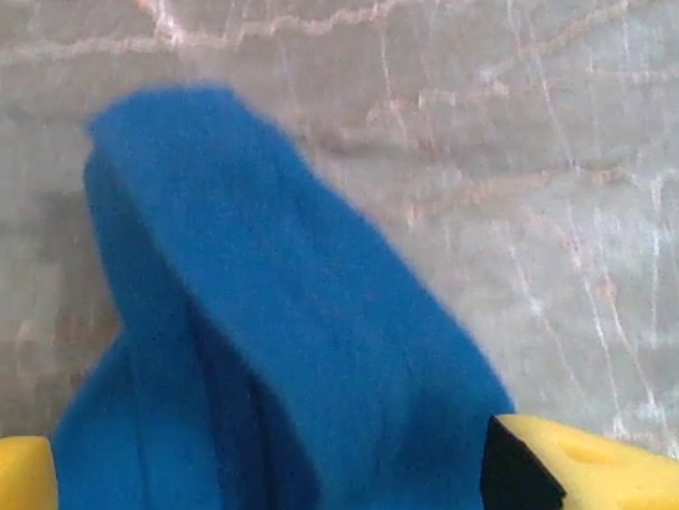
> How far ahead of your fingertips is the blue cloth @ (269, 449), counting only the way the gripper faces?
Around 0.010 meters forward.
